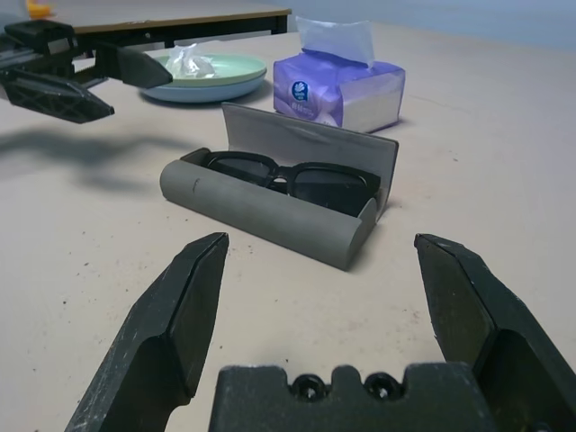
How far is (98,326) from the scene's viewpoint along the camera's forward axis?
0.566ft

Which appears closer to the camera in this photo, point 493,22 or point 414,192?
point 414,192

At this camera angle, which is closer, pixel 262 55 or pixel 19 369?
pixel 19 369

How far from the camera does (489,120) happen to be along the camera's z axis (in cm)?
44.1

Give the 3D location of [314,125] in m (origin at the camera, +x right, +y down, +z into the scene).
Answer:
(0.023, -0.067, 0.267)

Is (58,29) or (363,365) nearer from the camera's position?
(363,365)

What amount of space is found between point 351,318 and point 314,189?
10.2 centimetres

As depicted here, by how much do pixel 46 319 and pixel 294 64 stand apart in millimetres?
343

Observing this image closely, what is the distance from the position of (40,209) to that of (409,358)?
258 millimetres

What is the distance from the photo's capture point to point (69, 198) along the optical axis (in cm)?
26.5

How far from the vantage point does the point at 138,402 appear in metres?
0.070

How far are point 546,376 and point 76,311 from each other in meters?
0.193

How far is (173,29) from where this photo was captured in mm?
1206

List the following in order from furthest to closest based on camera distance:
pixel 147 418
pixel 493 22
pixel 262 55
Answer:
pixel 493 22, pixel 262 55, pixel 147 418

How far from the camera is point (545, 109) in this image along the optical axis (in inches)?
19.19

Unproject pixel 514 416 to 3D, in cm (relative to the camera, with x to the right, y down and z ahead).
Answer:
(4.8, 4.2, 7.4)

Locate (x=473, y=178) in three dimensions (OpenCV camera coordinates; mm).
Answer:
(169, -32, 314)

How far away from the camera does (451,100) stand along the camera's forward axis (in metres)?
0.505

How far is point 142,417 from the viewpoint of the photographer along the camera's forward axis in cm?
7.1

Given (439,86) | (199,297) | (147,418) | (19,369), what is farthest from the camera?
(439,86)

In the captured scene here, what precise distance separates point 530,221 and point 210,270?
0.258m

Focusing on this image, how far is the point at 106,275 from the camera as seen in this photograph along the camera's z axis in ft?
0.660

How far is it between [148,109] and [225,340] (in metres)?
0.352
